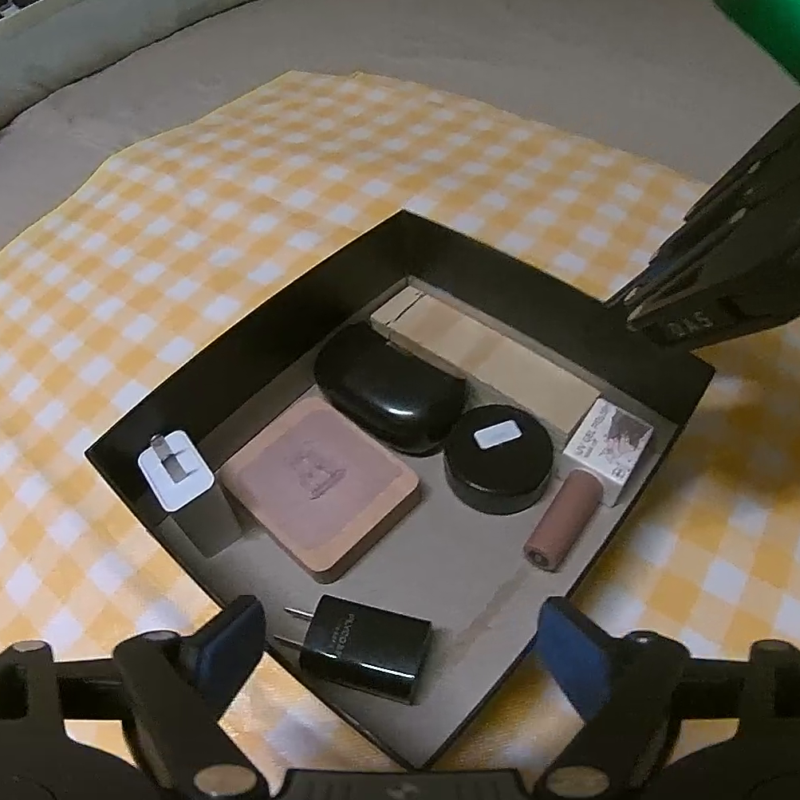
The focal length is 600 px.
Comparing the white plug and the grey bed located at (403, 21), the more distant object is the grey bed.
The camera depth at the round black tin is 10.3 inches.
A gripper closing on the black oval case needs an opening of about 1.7 inches.
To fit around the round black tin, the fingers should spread 1.9 inches.
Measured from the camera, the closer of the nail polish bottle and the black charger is the black charger.
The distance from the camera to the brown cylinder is 9.6 inches.
